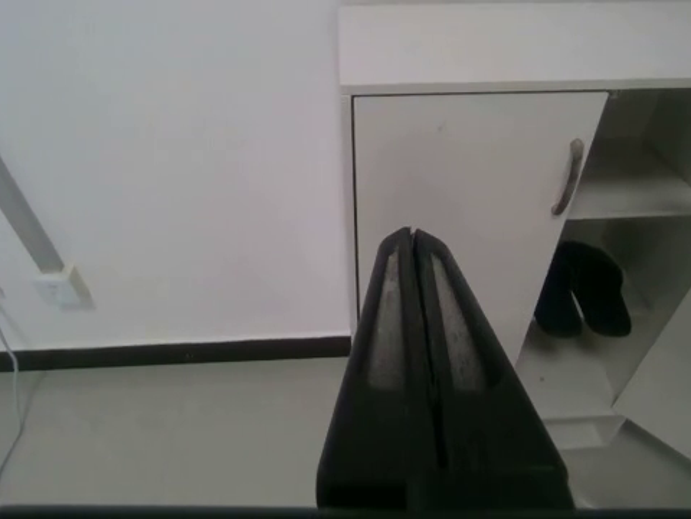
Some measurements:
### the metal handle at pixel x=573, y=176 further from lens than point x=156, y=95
no

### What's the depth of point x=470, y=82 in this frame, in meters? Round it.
0.42 meters

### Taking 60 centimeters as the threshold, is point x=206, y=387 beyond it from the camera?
yes

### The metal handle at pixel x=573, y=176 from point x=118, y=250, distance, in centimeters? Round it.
79 centimeters

